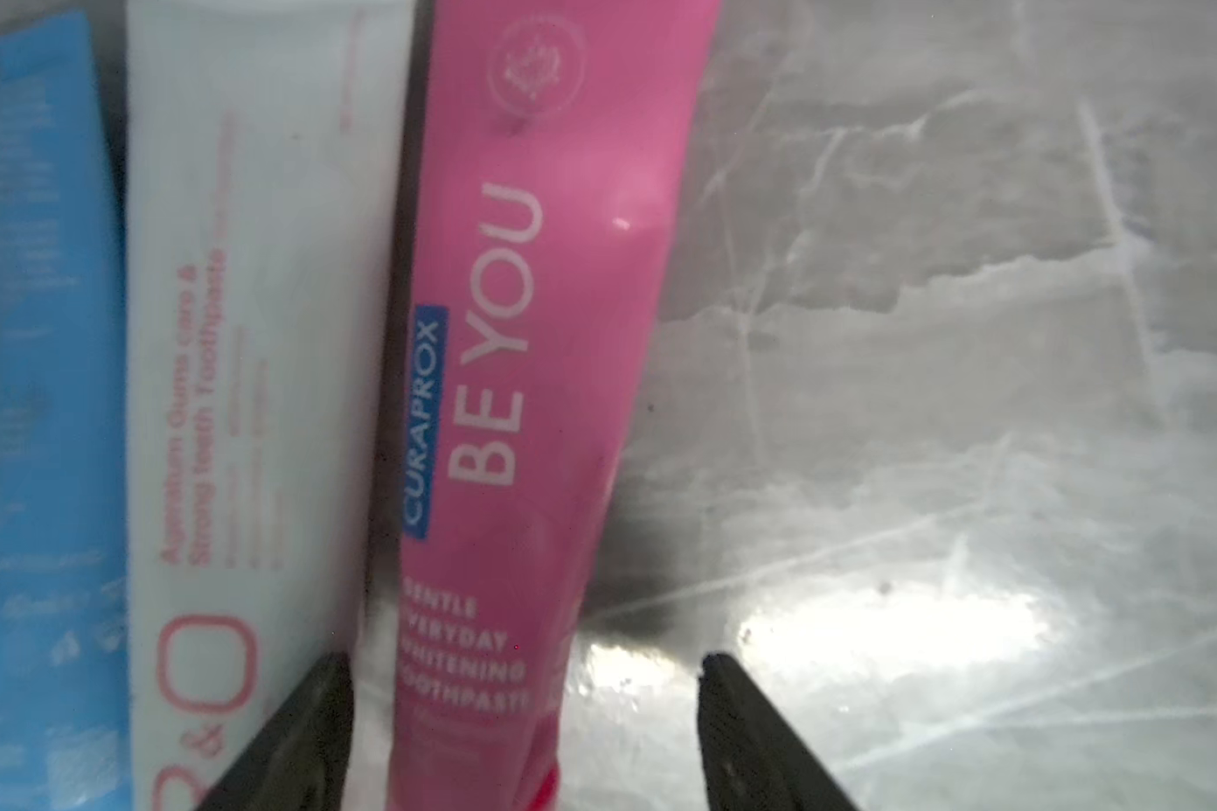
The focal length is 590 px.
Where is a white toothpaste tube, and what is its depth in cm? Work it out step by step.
Pixel: (268, 34)
Edge pixels: (127, 401), (377, 399)
Apparent span = √((377 − 127)² + (401 − 399)²) = 250 px
True span ≈ 3.8 cm
Distance = focal length × true span ÷ apparent span = 590 × 3.8 ÷ 250 = 9.0 cm
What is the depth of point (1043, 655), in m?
0.100
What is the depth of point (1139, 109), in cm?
8.6
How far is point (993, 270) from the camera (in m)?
0.092
